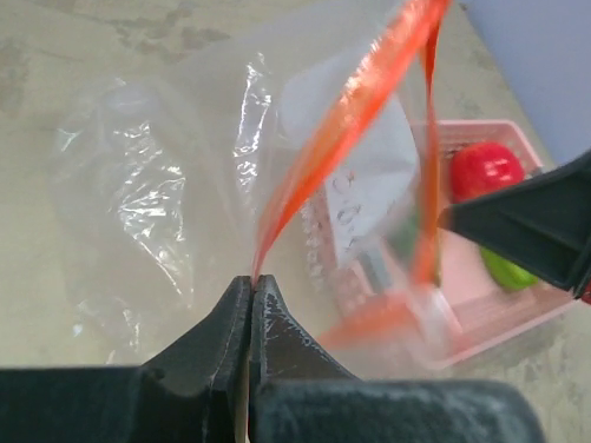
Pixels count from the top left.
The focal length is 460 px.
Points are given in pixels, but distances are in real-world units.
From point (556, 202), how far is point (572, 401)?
13.9 inches
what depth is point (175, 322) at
13.2 inches
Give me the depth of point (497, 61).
32.5 inches
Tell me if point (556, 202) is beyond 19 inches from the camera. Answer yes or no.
no
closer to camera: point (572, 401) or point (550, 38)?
point (572, 401)
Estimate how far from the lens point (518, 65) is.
31.3 inches
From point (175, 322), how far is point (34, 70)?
9.5 inches
